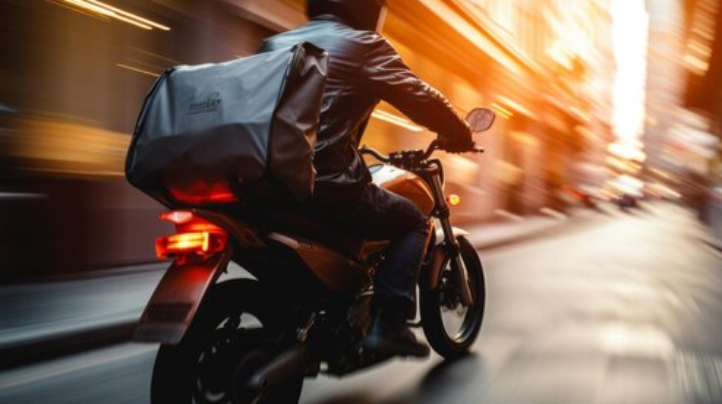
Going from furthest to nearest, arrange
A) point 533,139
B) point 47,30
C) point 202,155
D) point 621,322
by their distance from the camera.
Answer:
point 533,139, point 47,30, point 621,322, point 202,155

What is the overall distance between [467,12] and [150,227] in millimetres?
11295

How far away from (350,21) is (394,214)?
0.90 meters

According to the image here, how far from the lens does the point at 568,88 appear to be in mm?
29264

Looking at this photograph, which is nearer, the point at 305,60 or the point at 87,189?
the point at 305,60

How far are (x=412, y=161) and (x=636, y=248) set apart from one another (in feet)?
33.9

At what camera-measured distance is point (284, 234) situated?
2.34m

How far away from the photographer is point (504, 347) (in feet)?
13.2

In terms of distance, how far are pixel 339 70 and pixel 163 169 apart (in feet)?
2.73

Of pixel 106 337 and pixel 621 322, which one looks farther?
pixel 621 322

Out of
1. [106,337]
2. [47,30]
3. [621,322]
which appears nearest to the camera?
[106,337]

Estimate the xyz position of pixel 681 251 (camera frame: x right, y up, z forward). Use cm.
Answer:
(652, -100, 1253)

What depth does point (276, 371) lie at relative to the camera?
222cm

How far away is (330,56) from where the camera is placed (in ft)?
8.22

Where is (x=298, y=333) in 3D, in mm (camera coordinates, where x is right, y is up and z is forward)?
(-249, -519, 2418)

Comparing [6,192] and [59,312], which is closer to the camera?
[59,312]

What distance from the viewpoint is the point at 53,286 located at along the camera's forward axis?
550cm

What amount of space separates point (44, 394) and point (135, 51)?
16.0 feet

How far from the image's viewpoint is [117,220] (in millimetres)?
6671

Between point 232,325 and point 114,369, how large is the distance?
1.66 m

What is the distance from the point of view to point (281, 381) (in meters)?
2.25

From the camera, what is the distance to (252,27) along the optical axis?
8440 mm

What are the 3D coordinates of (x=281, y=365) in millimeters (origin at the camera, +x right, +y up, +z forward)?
(-291, -602, 2250)
